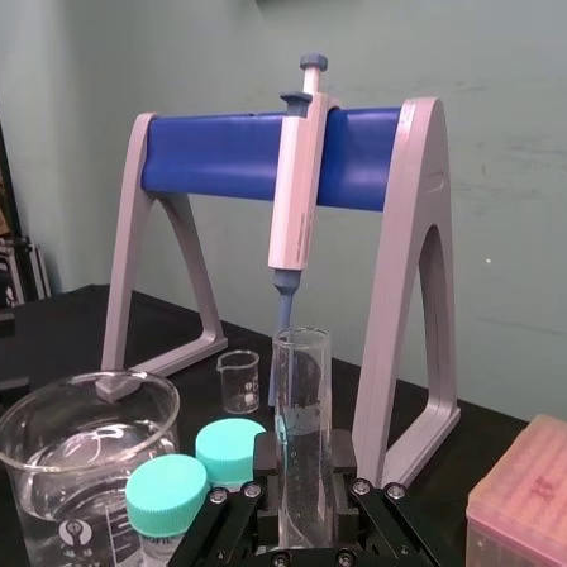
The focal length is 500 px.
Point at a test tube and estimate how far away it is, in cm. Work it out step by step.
Pixel: (301, 404)
Endpoints: (276, 438), (331, 437)
Size in the image = √((331 - 276)² + (438 - 437)²) = 55 px
Actual size ≈ 1.7 cm
Depth = focal length · actual size / size in the image = 500 · 1.7 / 55 = 15.5 cm
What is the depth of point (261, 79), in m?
0.893
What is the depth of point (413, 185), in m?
0.303
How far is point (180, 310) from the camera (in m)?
0.744
